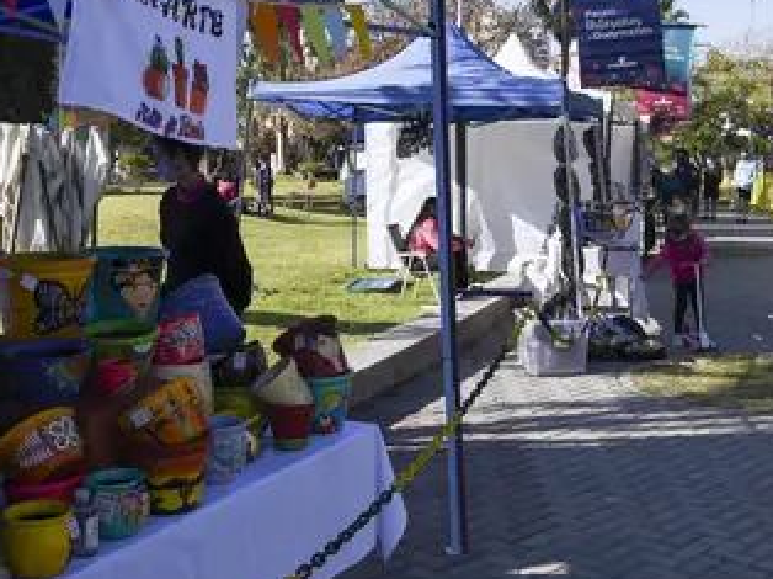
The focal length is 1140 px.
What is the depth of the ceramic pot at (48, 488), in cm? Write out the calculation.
Opposite edges: (4, 493), (82, 482)
Physical size ≈ 18.7 cm
Size in the image = √((82 − 4)² + (493 − 482)²) = 79 px
Depth = focal length × physical size ÷ size in the image = 1140 × 18.7 ÷ 79 = 269.8 cm
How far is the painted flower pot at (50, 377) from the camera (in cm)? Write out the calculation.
Opposite edges: (2, 373), (86, 373)
Physical size ≈ 23.5 cm
Size in the image = 86 − 2 = 84 px
Depth = focal length × physical size ÷ size in the image = 1140 × 23.5 ÷ 84 = 318.9 cm
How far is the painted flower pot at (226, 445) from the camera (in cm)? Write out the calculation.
Opposite edges: (230, 415), (226, 482)
Physical size ≈ 19.8 cm
Size in the image = √((230 − 226)² + (482 − 415)²) = 67 px
Depth = focal length × physical size ÷ size in the image = 1140 × 19.8 ÷ 67 = 336.9 cm
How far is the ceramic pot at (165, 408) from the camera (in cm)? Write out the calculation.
Opposite edges: (124, 417), (209, 417)
Physical size ≈ 22.5 cm
Size in the image = 209 − 124 = 85 px
Depth = focal length × physical size ÷ size in the image = 1140 × 22.5 ÷ 85 = 301.8 cm
